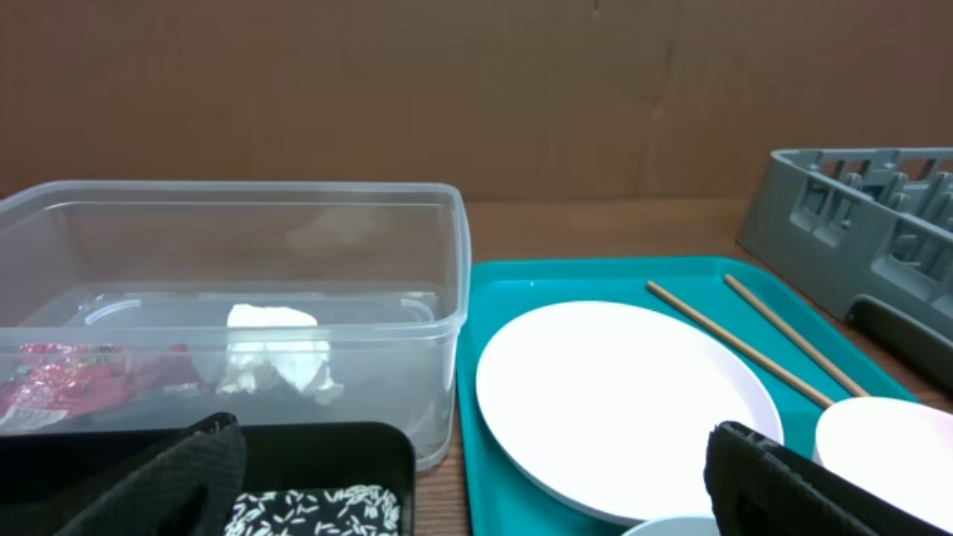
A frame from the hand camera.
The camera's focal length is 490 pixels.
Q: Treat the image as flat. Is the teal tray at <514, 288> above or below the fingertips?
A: The teal tray at <514, 288> appears above the fingertips in the image.
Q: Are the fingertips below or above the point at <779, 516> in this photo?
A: In the photo, the fingertips are above the point at <779, 516>.
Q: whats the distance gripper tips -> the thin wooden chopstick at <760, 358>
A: Approximately 34.0 centimeters.
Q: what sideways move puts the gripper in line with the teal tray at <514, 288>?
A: That's 3.3 centimeters right.
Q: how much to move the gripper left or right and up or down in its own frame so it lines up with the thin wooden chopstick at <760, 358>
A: It's 21.1 centimeters right and 14.5 centimeters down in the gripper's frame.
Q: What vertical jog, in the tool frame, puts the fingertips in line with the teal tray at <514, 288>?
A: The up/down offset of the teal tray at <514, 288> from the tool axis, in the end effector's frame, is 13.6 centimeters down.
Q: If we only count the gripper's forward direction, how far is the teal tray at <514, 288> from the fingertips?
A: Around 31.7 centimeters forward.
